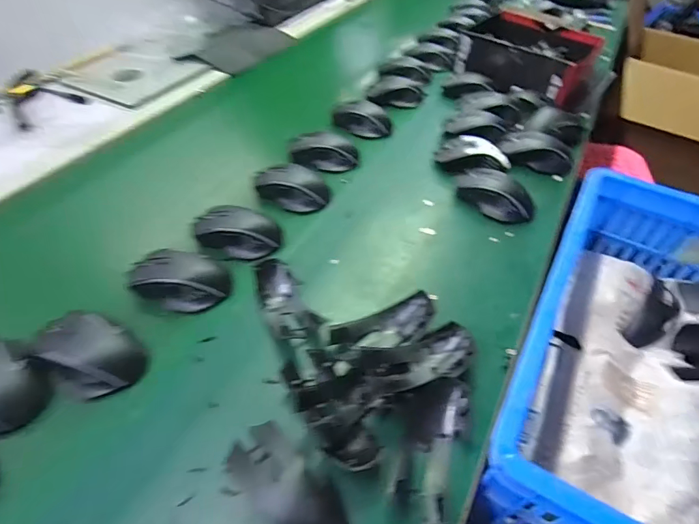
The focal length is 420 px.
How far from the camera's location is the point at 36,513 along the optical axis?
0.340 meters

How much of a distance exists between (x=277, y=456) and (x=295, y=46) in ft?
3.045

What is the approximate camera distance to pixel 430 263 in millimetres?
538

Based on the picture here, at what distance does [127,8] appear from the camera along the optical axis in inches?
38.03

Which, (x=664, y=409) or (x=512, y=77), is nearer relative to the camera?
(x=664, y=409)

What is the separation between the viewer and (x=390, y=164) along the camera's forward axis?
26.16 inches

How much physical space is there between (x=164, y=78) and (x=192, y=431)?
28.36 inches

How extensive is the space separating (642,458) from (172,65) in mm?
1007

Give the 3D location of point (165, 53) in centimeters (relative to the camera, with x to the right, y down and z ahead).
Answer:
(-38.2, -43.6, 89.2)

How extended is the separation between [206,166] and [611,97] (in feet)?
3.760

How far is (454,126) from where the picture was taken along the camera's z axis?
707 mm

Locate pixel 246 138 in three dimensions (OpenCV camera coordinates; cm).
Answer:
(-22.5, -27.2, 93.3)

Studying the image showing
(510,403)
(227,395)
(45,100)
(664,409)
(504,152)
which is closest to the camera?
(510,403)

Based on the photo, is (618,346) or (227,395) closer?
(227,395)

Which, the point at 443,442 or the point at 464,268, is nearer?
the point at 443,442

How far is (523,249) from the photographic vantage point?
530mm

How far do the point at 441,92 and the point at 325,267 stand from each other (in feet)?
1.653

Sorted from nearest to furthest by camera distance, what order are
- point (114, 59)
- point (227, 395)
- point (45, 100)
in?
point (227, 395)
point (45, 100)
point (114, 59)

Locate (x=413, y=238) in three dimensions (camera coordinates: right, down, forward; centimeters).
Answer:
(8.7, -3.2, 55.9)

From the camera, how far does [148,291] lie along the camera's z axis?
1.575 ft

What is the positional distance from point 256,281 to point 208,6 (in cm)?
86.7

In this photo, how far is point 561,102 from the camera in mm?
758

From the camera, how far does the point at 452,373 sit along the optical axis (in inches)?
15.10
